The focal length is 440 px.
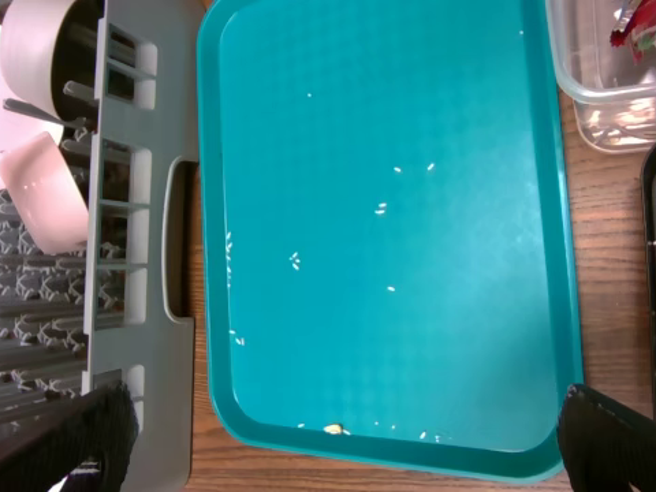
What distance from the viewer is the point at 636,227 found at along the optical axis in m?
0.263

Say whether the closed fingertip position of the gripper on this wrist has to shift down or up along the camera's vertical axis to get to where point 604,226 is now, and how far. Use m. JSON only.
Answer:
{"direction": "up", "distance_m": 0.047}

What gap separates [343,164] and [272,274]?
11.4cm

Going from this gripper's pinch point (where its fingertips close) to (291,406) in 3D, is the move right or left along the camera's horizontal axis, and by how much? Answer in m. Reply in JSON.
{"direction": "left", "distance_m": 0.034}

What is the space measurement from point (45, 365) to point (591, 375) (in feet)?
1.694

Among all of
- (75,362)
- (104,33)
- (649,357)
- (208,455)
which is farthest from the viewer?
(75,362)

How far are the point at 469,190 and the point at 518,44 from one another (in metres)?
0.105

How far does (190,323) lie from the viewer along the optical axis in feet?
1.420

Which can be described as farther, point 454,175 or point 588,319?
point 454,175

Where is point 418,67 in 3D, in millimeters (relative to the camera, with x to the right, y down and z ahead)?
(69, -135, 332)

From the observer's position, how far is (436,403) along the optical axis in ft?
1.034

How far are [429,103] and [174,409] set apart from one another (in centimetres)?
35.0

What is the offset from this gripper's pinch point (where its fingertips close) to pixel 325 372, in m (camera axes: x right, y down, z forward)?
(-0.005, 0.068, 0.266)

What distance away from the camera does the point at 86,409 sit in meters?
0.081

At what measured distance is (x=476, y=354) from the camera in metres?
0.303

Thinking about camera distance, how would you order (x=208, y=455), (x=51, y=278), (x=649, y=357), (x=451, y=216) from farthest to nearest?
(x=51, y=278) > (x=208, y=455) > (x=451, y=216) > (x=649, y=357)

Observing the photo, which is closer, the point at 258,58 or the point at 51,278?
the point at 258,58

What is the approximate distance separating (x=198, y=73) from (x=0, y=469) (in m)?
0.421

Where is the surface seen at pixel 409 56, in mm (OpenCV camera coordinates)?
(63, -145, 337)

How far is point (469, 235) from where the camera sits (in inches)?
12.15

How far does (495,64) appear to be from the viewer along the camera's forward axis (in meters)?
0.305

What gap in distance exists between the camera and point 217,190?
1.385ft

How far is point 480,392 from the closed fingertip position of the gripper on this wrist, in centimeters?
23.9

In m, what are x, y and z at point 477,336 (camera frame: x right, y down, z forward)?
(0.104, 0.063, 0.303)

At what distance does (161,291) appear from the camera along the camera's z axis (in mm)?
408

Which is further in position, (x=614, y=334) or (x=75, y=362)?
(x=75, y=362)

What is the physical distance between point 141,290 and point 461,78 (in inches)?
12.40
